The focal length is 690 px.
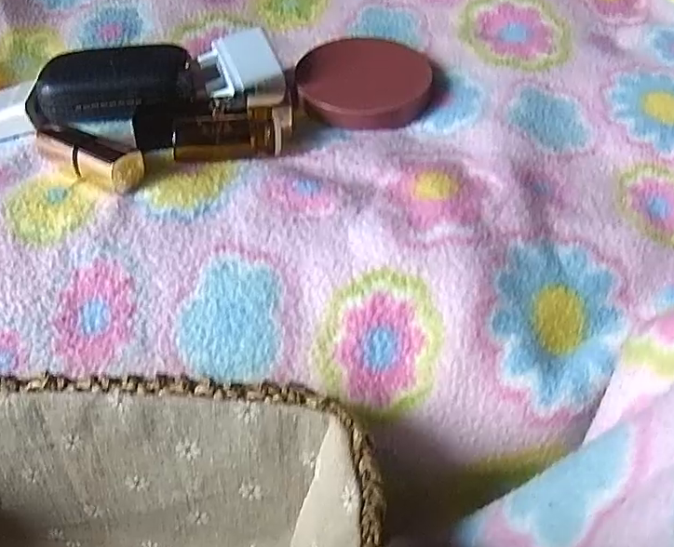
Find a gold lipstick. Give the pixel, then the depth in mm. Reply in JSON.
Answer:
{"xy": [94, 159], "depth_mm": 298}

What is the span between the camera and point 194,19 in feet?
1.353

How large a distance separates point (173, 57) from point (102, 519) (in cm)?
23.8

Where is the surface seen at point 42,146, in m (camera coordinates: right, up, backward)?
(-0.145, 0.068, -0.324)

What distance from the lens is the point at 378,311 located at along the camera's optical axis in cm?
26.3

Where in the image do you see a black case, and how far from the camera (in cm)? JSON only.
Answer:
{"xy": [112, 81], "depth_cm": 34.3}

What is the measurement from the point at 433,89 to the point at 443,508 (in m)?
0.221

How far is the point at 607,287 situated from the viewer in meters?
0.267

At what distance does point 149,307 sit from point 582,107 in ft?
0.790

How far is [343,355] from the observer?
0.850 ft

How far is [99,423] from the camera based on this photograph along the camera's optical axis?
0.235 meters

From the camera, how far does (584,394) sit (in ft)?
0.784

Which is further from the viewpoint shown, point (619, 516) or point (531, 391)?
point (531, 391)

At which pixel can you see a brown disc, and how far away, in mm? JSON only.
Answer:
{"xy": [369, 81], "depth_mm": 356}

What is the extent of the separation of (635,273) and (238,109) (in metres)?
0.196

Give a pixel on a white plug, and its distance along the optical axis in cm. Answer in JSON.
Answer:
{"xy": [248, 60], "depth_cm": 34.1}

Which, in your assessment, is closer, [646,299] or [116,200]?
[646,299]

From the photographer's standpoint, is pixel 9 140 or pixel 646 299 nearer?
pixel 646 299

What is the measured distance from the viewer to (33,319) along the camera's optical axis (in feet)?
0.884

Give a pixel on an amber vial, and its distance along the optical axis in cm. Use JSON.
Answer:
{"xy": [222, 131], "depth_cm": 31.9}

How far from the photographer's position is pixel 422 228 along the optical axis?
277 mm

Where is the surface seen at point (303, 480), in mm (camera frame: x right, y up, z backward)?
(-12, -76, -249)
